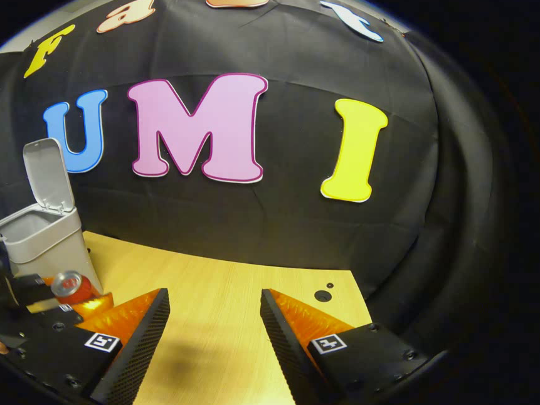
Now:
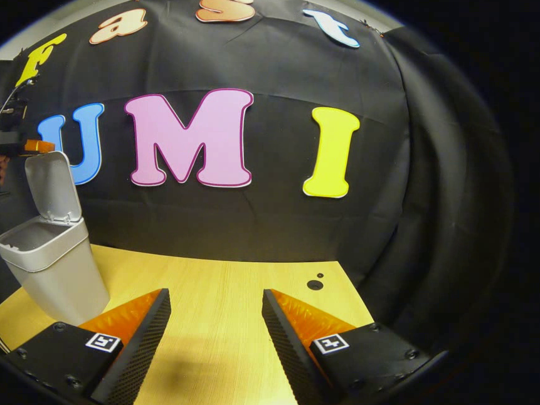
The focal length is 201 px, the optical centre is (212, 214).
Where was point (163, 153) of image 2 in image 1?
[166, 142]
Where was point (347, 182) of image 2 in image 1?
[370, 185]
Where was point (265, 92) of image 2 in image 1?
[281, 78]
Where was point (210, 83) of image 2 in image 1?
[219, 68]
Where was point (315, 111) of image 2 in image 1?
[338, 102]
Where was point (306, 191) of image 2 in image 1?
[324, 192]
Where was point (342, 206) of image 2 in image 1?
[362, 212]
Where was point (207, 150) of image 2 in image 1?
[214, 140]
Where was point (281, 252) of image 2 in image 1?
[290, 257]
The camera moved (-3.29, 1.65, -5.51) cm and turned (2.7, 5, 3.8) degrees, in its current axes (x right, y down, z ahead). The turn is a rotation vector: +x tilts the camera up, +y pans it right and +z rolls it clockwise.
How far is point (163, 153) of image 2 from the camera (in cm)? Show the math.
Match in image 1: (166, 142)
Lens distortion: too large to triangulate
Depth ≈ 51.8 cm
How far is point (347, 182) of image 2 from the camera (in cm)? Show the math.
Match in image 1: (370, 185)
Lens distortion: too large to triangulate
Depth ≈ 49.2 cm
